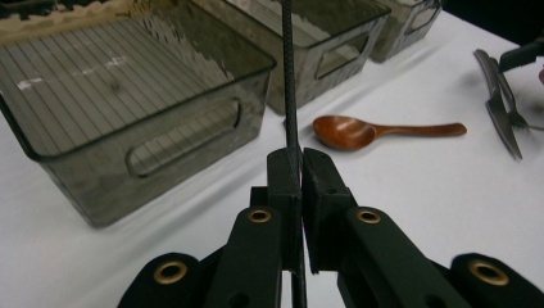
**Report the point-to-point distance between the spot at (243, 98) and the brown wooden spoon at (358, 131).**
12.2cm.

**Tell me if the spot at (418, 230) is farther away than the brown wooden spoon at (358, 131). Reply YES or NO.**
NO.

**How far away does the spot at (493, 217) sit from the point where this was shot?**
24.6cm.

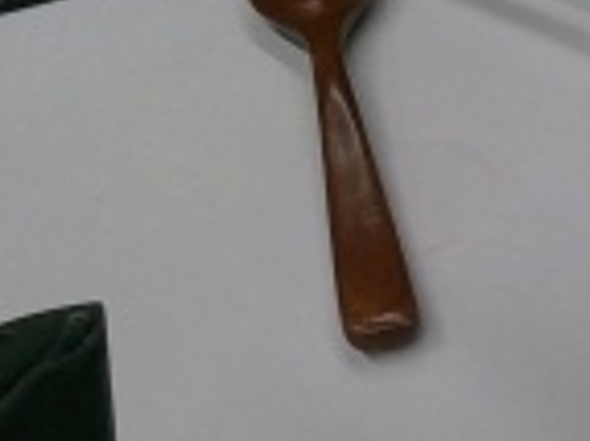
**Report the point-to-point distance between the spot at (121, 179) and the spot at (295, 269).**
6.5cm.

**Tell me if the spot at (121, 319) is farther away than the spot at (121, 179). Reply YES or NO.**
NO.

**How far away does the spot at (299, 393) sit from the point where this was shot?**
17.5cm.

